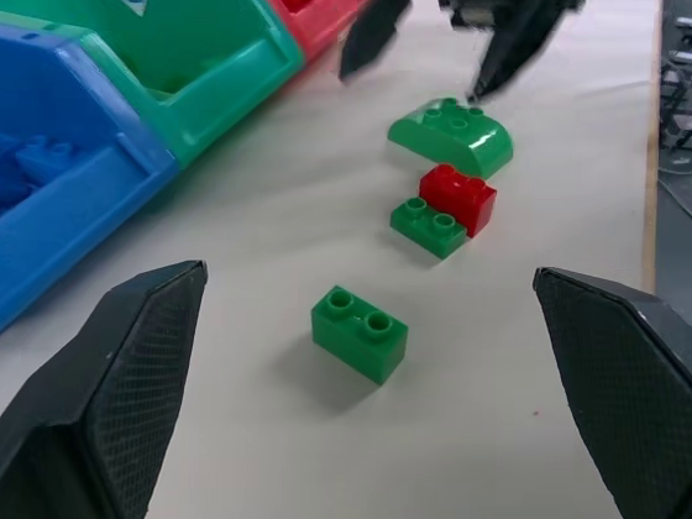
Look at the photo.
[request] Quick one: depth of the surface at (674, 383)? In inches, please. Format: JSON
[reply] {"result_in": 2.5}
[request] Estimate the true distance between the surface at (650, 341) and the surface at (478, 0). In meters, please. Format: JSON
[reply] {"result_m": 0.233}
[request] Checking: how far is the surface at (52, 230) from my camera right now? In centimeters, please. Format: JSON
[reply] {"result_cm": 17.9}
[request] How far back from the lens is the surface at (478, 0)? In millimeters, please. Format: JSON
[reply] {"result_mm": 249}
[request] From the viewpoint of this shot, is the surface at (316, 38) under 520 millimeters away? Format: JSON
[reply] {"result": true}
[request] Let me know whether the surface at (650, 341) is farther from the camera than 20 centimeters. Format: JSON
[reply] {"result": false}
